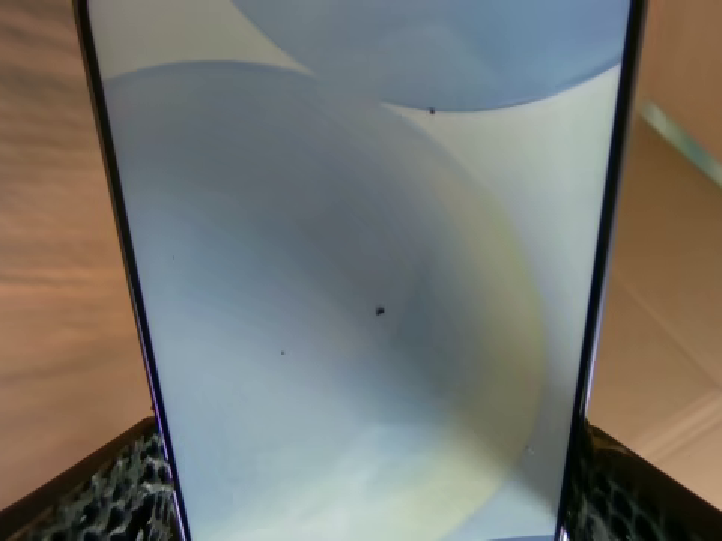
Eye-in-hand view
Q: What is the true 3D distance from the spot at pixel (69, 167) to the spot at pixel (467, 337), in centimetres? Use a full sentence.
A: Measured point to point, the spot at pixel (69, 167) and the spot at pixel (467, 337) are 15.3 centimetres apart.
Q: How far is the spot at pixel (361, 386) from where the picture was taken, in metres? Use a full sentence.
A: Relative to the camera, the spot at pixel (361, 386) sits at a depth of 0.083 metres.
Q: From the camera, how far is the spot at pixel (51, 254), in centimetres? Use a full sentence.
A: From the viewpoint of this photo, the spot at pixel (51, 254) is 19.3 centimetres away.
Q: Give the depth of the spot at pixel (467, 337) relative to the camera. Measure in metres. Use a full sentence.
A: Measured from the camera, the spot at pixel (467, 337) is 0.079 metres away.
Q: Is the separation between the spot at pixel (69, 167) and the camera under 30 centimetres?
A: Yep.
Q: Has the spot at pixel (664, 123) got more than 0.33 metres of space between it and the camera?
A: Yep.
